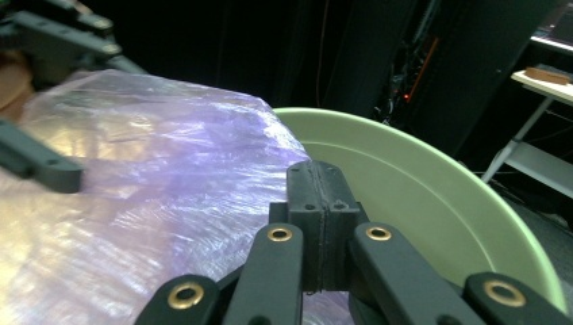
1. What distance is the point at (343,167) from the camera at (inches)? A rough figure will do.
11
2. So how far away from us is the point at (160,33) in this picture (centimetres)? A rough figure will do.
125
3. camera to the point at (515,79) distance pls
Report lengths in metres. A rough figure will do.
1.18
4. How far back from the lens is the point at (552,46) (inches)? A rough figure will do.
53
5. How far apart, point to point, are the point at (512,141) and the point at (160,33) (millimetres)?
1831
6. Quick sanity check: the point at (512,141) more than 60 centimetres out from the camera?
yes
